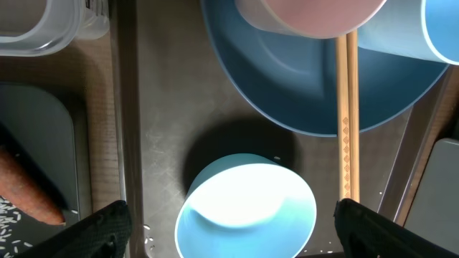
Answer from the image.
Operator: how far to the small white-and-pale-blue bowl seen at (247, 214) from the fingertips
Roughly is fine. Don't use digits.
Robot: Sixteen centimetres.
